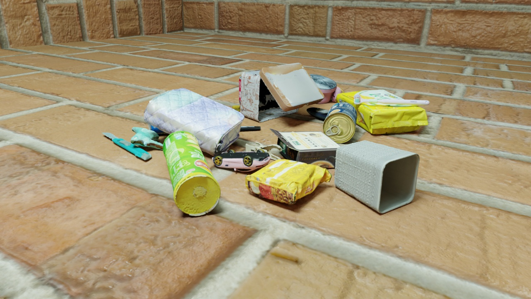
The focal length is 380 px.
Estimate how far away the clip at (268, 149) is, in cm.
80.5
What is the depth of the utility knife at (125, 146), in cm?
84.2
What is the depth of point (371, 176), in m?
0.610
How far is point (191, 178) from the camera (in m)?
0.635
